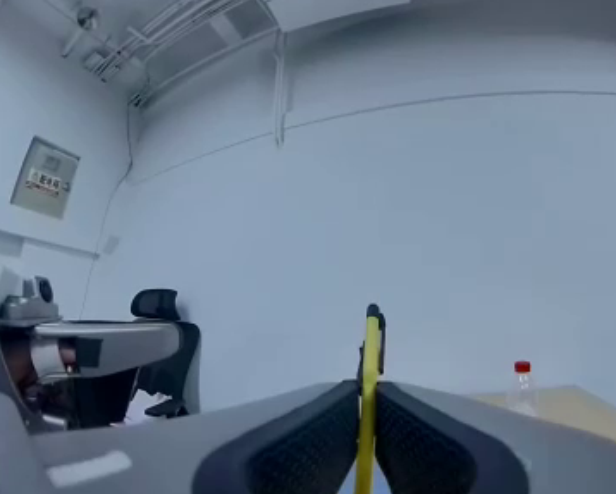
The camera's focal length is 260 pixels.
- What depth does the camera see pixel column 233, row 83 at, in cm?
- 174.9 cm.
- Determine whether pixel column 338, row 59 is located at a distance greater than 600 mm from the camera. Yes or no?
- Yes.
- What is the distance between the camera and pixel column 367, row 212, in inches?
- 42.6 in.
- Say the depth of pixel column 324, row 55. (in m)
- 1.447 m.
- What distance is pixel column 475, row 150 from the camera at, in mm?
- 919 mm.
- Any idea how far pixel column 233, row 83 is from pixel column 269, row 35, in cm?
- 42.1 cm.
